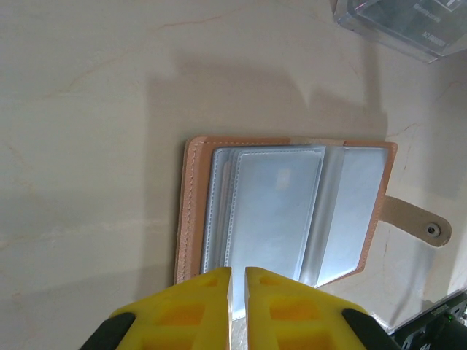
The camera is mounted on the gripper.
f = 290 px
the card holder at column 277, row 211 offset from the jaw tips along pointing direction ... 0.057 meters
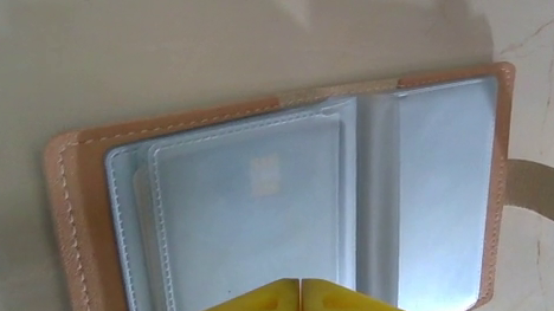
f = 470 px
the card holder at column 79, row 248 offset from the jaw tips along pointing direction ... 0.017 meters
